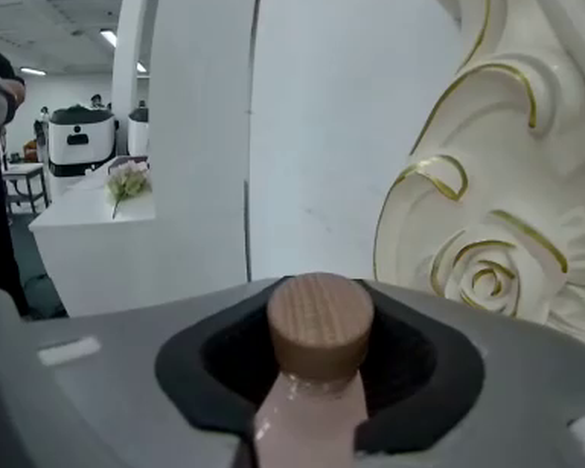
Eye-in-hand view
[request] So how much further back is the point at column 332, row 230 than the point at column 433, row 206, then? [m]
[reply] 0.17
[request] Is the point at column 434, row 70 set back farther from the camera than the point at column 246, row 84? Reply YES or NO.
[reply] NO
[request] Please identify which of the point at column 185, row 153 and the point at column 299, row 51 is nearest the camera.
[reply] point at column 299, row 51
